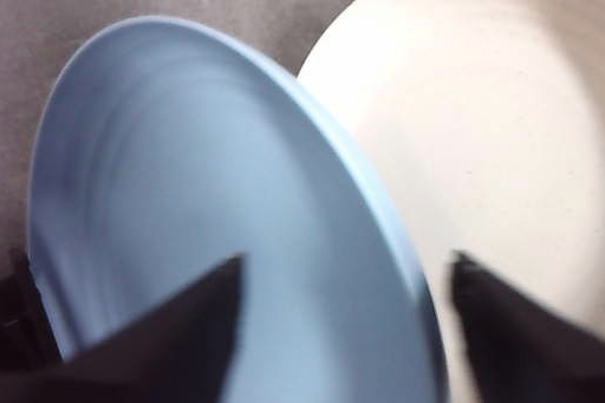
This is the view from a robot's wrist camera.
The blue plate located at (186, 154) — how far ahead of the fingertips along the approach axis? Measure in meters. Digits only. 0.057
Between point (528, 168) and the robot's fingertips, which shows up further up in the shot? point (528, 168)
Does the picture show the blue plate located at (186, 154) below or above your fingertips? above
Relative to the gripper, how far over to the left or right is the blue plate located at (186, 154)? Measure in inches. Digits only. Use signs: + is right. -2.2
